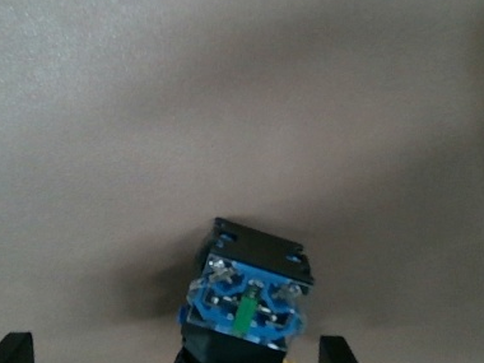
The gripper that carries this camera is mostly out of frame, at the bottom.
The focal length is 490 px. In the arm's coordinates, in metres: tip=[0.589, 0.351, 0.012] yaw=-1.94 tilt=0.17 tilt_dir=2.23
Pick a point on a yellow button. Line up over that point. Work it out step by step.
Yellow button: pixel (240, 340)
Going straight down, the gripper lands at: (182, 348)
Offset right in the image: about 0.019 m
Offset up in the image: about 0.011 m
Image right, in the arm's axes = (cos(yaw), sin(yaw)) = (cos(-1.94), sin(-1.94)) = (-0.361, -0.933)
Image up, in the arm's axes = (-sin(yaw), cos(yaw)) = (0.933, -0.361)
Move = offset right * image right + offset up * image up = 0.019 * (-0.361, -0.933) + 0.011 * (0.933, -0.361) = (0.003, -0.022) m
New position = tip + move = (0.589, 0.351) + (0.003, -0.022) = (0.592, 0.329) m
Distance to move = sqrt(0.003^2 + (-0.022)^2) = 0.022 m
Lined up before moving (within 0.02 m)? 0.022 >= 0.02, so no
